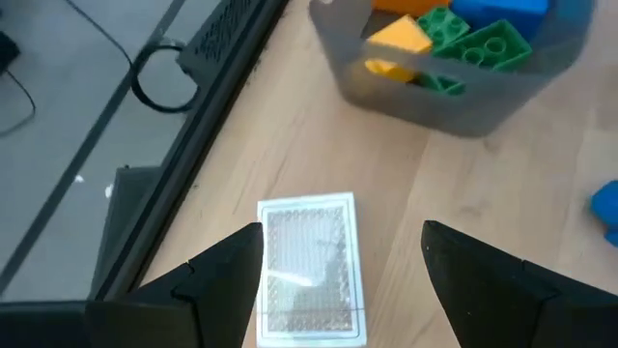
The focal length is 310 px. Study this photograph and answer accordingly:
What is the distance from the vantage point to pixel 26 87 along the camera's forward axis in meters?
1.570

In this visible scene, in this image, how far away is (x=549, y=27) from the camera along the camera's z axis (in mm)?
184

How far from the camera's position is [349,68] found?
198 millimetres

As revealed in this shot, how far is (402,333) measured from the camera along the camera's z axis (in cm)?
18.8

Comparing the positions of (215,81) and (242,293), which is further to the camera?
(215,81)

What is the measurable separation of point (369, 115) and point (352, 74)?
4.3cm

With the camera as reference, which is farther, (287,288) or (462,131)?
(462,131)

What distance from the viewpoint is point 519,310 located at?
0.204ft

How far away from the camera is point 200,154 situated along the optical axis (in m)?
0.245

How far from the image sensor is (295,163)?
0.773 ft

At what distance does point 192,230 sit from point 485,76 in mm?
212

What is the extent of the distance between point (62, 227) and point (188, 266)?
156.2 cm

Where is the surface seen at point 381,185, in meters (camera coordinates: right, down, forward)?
(0.049, 0.006, 0.219)

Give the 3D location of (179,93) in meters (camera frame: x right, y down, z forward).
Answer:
(-0.558, -0.353, 1.312)

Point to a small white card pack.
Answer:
[311,266]

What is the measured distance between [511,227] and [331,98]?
154 mm

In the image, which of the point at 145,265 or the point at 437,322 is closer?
the point at 437,322

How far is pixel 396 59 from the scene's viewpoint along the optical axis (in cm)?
17.1
